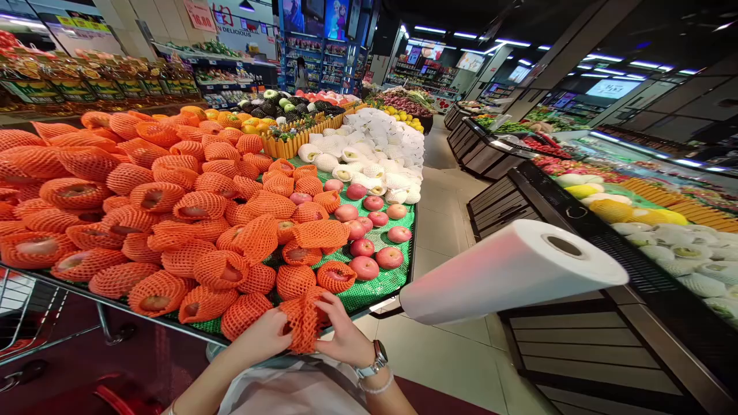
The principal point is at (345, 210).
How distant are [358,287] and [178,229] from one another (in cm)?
46.1

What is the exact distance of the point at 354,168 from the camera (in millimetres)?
799

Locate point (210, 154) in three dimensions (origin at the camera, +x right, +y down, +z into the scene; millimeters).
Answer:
(-425, -234, 574)

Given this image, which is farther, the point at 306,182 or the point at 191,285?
the point at 306,182

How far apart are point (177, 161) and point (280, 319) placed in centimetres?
60.2

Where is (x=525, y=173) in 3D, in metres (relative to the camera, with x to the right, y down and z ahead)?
(2.132, -0.580, 2.134)

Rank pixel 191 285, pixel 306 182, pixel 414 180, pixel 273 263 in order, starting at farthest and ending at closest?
pixel 414 180
pixel 306 182
pixel 273 263
pixel 191 285

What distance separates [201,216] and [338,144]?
62.2 cm

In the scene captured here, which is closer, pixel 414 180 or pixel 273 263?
pixel 273 263

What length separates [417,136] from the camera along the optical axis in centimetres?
157.3

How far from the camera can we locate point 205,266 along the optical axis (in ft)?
1.108

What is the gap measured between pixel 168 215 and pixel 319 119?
95.3 centimetres

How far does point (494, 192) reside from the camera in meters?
2.431

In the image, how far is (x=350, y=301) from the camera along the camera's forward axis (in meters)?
0.468

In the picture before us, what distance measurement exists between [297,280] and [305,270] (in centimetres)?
4.1

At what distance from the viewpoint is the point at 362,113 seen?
1411 millimetres

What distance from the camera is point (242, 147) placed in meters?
0.695

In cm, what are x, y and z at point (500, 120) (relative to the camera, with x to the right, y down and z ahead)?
(281.3, -215.0, 328.0)

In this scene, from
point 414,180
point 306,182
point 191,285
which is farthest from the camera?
point 414,180

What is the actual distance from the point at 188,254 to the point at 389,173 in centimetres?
73.6

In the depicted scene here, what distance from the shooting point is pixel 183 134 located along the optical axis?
63.3 cm

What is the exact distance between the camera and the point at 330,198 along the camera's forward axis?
0.606 meters
